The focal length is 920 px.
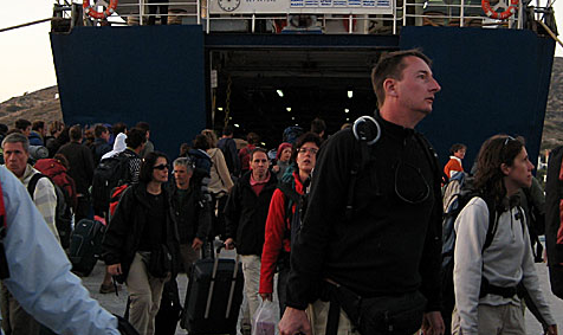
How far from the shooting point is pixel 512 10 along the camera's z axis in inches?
667

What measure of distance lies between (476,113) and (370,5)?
9.15 feet

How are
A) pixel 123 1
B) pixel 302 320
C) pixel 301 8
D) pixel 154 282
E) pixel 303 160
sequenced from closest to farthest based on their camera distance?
pixel 302 320 → pixel 303 160 → pixel 154 282 → pixel 301 8 → pixel 123 1

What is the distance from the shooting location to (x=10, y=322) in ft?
20.8

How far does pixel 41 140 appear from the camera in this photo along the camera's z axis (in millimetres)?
14662

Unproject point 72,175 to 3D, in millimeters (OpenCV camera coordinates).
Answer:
(-2865, 113, 12667)

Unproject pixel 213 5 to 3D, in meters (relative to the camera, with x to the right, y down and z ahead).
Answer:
(-1.27, -3.02, 17.15)

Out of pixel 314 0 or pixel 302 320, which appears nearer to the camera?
pixel 302 320

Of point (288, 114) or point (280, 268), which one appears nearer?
point (280, 268)

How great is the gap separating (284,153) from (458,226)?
23.9 feet

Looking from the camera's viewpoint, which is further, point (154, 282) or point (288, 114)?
point (288, 114)

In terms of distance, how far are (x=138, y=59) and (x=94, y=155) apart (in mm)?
3320

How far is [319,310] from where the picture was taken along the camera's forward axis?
3.72 metres

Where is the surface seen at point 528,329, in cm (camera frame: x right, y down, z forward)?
(245, 161, 908)

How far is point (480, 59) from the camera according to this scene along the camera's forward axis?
55.3ft

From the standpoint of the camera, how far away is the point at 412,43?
16.8m

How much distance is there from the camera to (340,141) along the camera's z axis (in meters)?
3.70

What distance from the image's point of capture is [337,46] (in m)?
17.0

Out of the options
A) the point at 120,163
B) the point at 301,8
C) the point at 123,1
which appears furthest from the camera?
the point at 123,1

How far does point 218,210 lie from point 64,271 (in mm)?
9051

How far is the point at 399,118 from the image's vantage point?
3.79 m

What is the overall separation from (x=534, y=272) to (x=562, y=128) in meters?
59.3

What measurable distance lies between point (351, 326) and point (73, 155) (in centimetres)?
982
